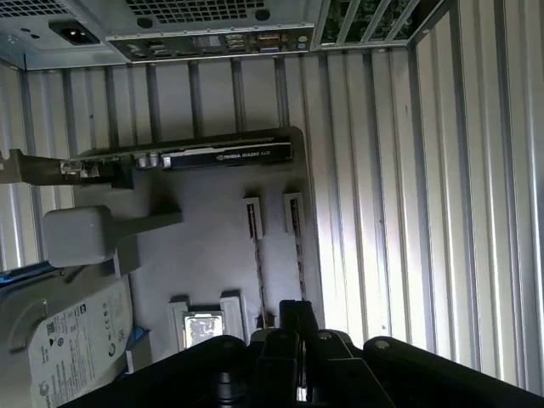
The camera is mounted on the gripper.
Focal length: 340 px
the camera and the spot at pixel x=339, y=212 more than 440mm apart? No
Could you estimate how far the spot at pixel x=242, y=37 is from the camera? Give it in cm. Approx. 25.5cm
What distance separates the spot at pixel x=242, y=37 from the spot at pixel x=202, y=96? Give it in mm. Approx. 69mm
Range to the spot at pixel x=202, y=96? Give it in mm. Approx. 302mm
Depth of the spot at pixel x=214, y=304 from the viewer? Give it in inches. Approx. 11.9in
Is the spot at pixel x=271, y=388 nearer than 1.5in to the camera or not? No
